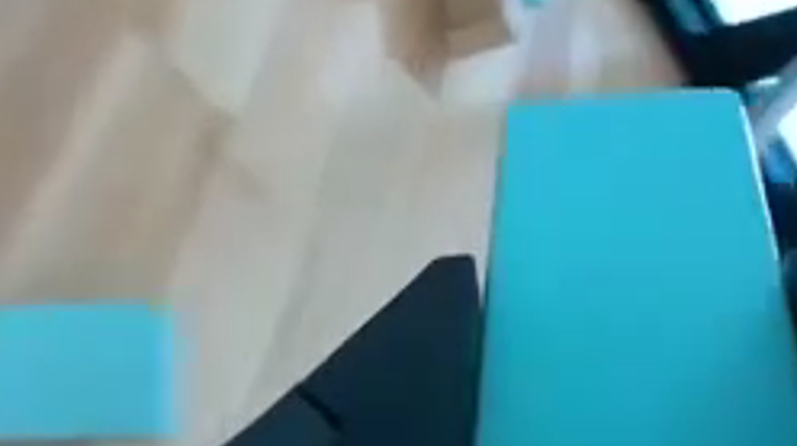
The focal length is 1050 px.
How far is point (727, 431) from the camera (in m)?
0.088
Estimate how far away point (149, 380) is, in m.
0.240
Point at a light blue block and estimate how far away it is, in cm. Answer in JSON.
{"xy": [69, 360], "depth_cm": 23.6}
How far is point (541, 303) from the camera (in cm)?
10.1
